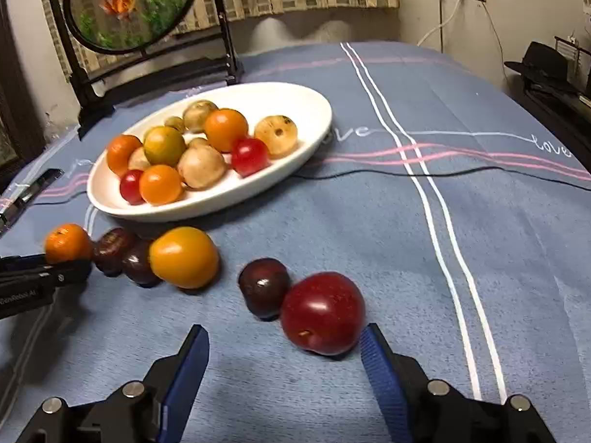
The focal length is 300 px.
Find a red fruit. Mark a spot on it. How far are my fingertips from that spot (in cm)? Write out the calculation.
Where the fingertips would meet: at (289, 336), depth: about 12.9 cm
Red fruit: at (324, 310), depth: about 12.2 cm
Forward = object depth - fingertip depth = 12.2 - 12.9 = -0.7 cm
Right of the fingertips: about 1.5 cm
Down from the fingertips: about -1.3 cm
Straight-line distance = sqrt(forward^2 + right^2 + down^2) = sqrt((-0.7)^2 + 1.5^2 + (-1.3)^2) = 2.1 cm
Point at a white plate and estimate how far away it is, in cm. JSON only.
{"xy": [259, 100], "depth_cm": 33.4}
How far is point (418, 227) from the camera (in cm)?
18.3
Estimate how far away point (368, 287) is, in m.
0.161
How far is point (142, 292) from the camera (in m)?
0.184
